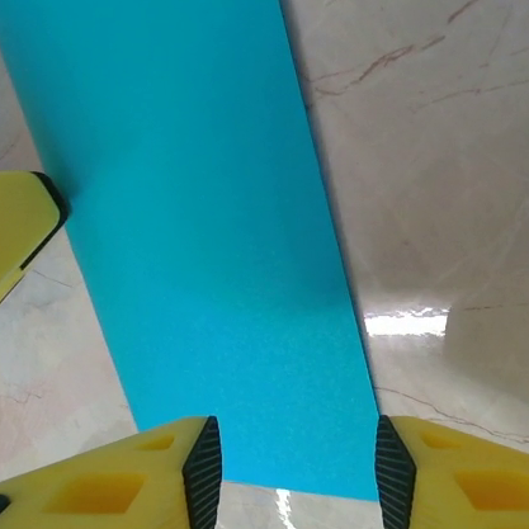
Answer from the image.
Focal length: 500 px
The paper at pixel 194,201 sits 62 mm from the gripper's fingertips.
